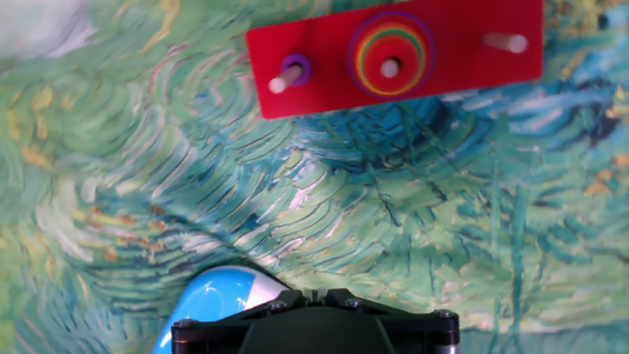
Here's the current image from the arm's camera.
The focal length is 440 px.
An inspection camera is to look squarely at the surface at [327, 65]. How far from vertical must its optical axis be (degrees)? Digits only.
2
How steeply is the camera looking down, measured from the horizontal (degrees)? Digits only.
67
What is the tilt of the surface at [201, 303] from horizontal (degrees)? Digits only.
15
